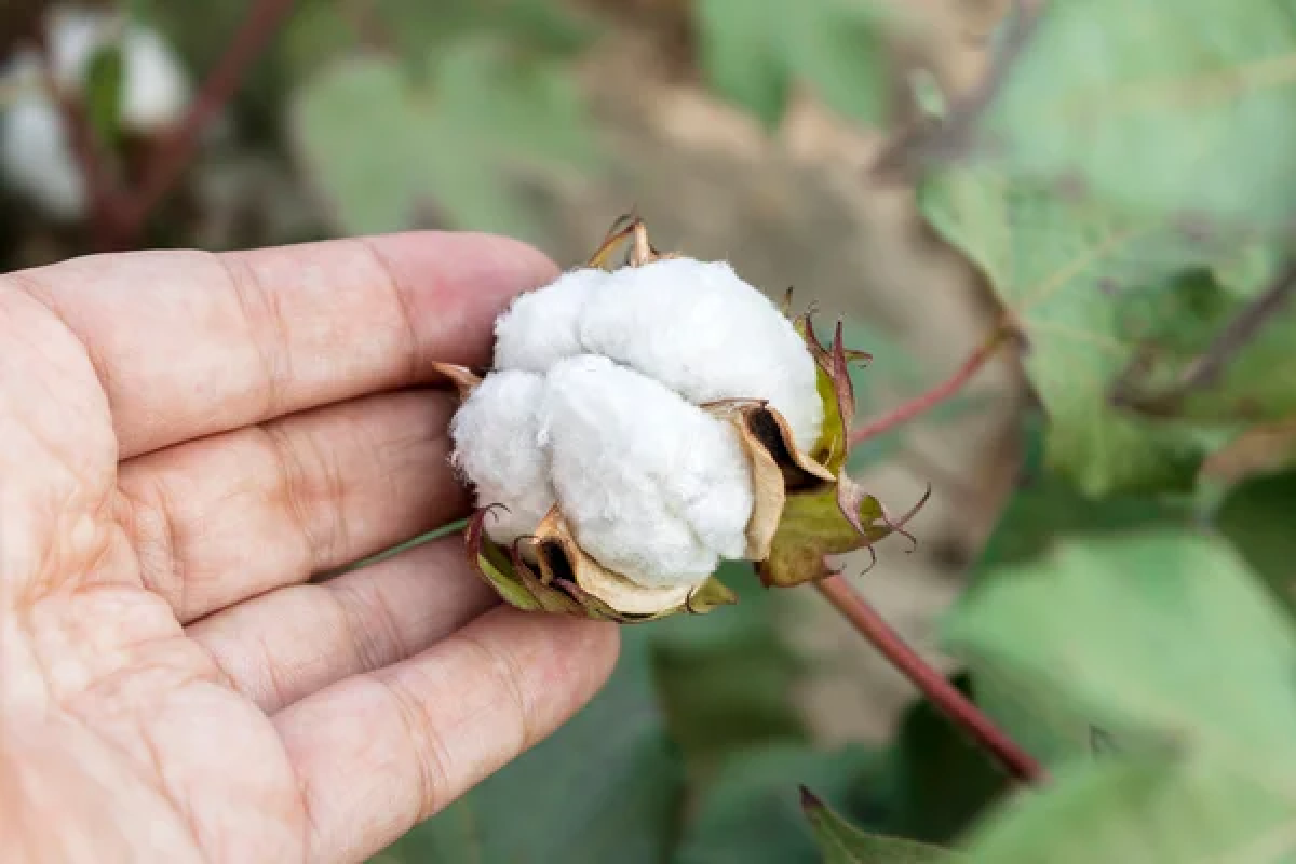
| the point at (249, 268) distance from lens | 27 cm |
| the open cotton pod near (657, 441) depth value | 23 cm |
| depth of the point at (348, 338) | 27 cm |
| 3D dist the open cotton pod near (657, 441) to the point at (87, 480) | 7 cm |
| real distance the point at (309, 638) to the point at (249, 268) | 5 cm |
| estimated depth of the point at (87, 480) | 24 cm |
